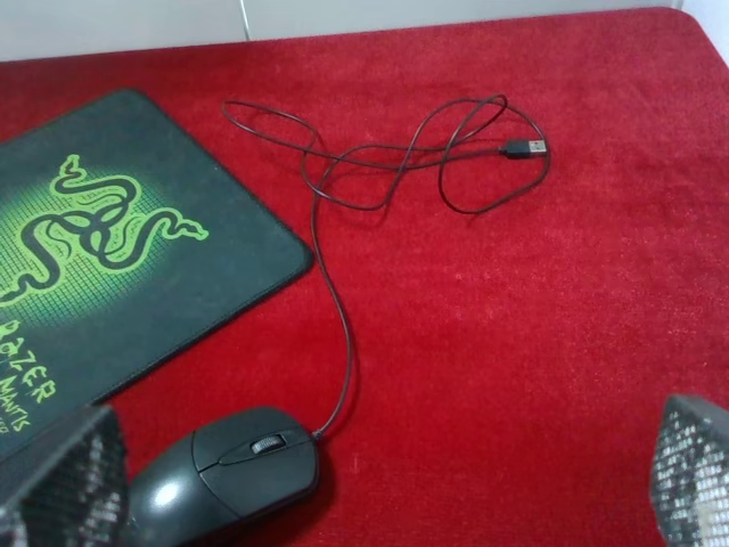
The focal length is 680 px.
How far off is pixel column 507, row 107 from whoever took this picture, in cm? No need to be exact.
Around 56 cm.

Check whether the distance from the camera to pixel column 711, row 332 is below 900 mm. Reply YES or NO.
YES.

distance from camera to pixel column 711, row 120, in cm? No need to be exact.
Around 54 cm.

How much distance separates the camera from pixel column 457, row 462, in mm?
Around 374 mm.

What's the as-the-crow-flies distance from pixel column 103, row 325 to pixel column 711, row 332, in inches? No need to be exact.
Around 15 in.

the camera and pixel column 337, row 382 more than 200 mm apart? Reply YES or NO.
YES.

